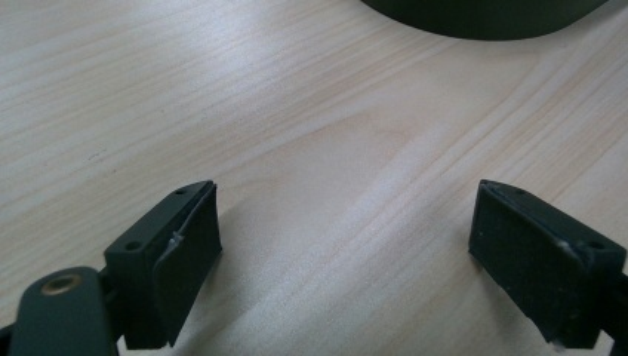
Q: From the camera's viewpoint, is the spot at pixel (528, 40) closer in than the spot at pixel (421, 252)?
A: No
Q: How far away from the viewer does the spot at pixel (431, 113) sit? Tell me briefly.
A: 5.5 inches, roughly.
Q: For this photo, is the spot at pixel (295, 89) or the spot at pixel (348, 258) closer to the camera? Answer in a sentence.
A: It looks like the spot at pixel (348, 258) is nearer.
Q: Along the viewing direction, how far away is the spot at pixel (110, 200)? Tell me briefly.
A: About 4.7 inches from the camera.
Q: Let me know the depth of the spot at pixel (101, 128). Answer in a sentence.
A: The spot at pixel (101, 128) sits about 5.3 inches away.
